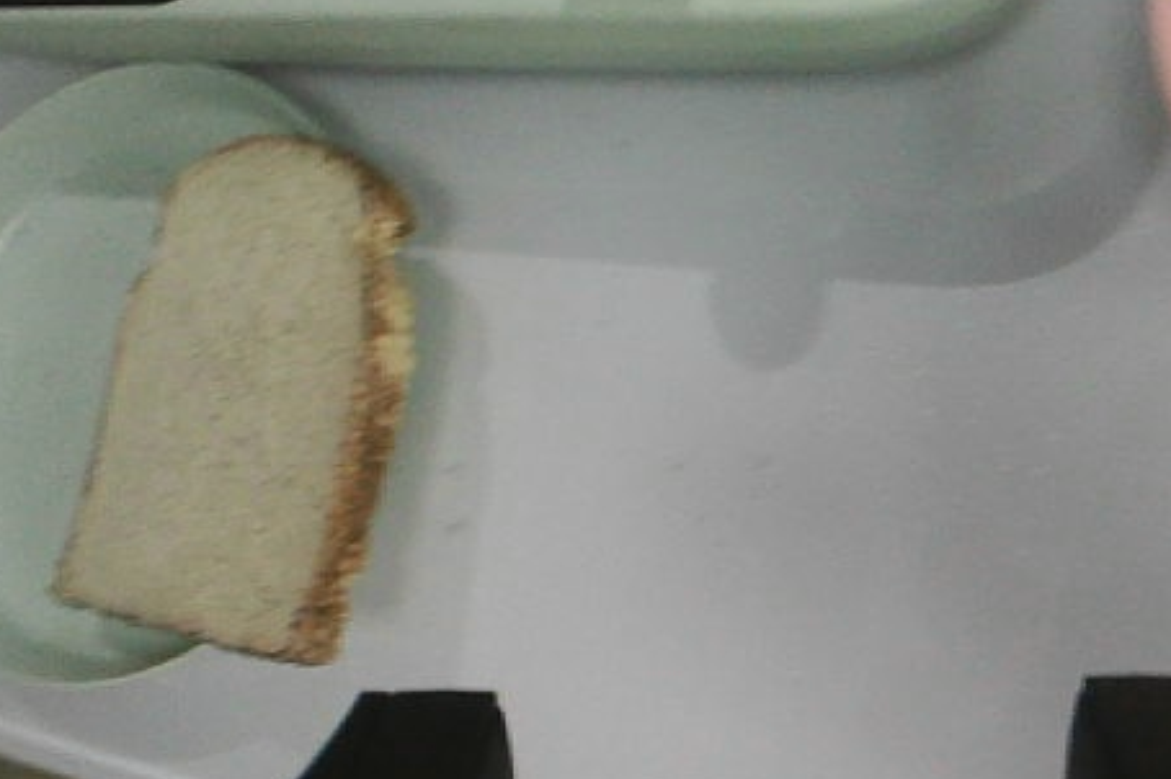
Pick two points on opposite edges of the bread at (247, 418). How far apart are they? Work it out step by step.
Real size ≈ 13.1 cm
Endpoints: (192, 635), (318, 143)
Apparent size = sqrt((318 - 192)^2 + (635 - 143)^2) = 508 px
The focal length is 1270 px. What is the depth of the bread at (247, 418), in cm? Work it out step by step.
Distance = focal length * real size / apparent size = 1270 * 13.1 / 508 = 32.8 cm
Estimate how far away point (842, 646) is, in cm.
29.7
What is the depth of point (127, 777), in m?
0.364
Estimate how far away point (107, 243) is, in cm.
39.9
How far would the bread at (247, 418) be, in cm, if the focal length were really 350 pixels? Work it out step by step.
Distance = focal length * real size / apparent size = 350 * 13.1 / 508 = 9.0 cm
